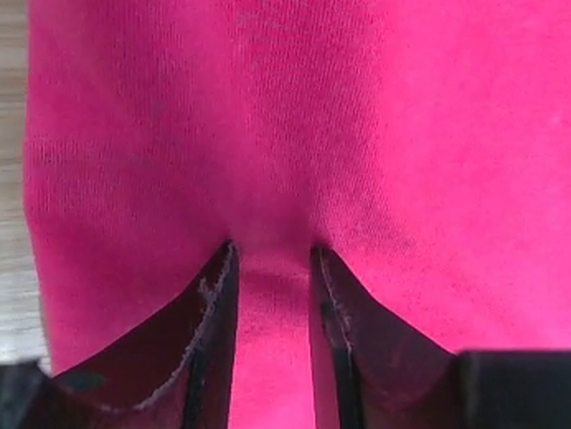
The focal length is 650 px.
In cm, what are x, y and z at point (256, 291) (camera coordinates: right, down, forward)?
(-0.6, 1.7, 14.4)

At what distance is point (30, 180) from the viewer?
0.387 feet

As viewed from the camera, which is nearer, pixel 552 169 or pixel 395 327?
pixel 395 327

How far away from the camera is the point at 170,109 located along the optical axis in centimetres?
11.6

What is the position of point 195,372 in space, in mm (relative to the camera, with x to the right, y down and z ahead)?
(-11, 20, 82)

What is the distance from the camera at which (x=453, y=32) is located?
5.15 inches

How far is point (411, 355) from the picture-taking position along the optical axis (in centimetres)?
8.6

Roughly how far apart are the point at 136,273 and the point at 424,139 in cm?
6.6

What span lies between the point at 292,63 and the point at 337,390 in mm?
64

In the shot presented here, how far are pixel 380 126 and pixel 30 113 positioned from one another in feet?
0.219

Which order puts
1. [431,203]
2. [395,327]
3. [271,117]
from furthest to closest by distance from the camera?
[431,203]
[271,117]
[395,327]

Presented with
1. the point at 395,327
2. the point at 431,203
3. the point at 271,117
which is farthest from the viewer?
the point at 431,203

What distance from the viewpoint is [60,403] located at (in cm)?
3.8

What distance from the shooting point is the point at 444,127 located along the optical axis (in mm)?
140

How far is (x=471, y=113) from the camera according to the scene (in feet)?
0.465

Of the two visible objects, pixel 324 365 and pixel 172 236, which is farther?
pixel 172 236

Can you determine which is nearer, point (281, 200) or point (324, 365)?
point (324, 365)

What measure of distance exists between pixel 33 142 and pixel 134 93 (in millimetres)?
21

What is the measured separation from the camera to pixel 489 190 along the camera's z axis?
0.153 meters

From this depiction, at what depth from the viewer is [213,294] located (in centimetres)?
11.4

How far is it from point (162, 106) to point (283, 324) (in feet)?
0.199

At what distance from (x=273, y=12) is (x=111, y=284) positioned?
0.203 ft

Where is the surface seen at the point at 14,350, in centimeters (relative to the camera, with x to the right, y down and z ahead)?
(-6.0, 3.0, 14.5)
